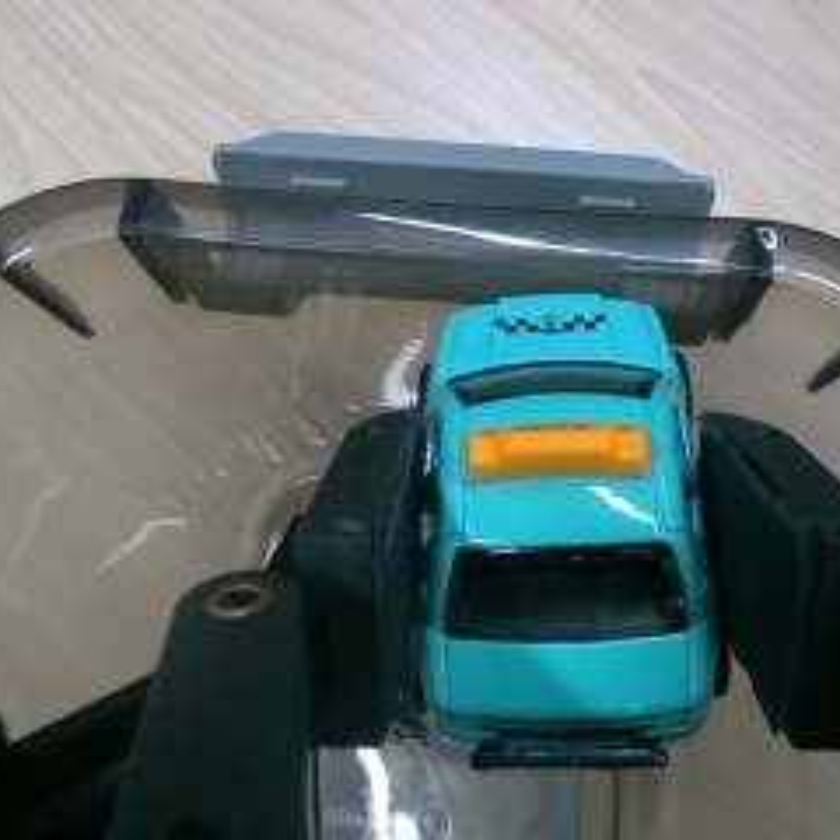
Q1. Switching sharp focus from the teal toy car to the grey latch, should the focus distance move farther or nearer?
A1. farther

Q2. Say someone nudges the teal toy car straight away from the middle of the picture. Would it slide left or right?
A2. right

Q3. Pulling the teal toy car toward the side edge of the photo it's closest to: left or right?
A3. right

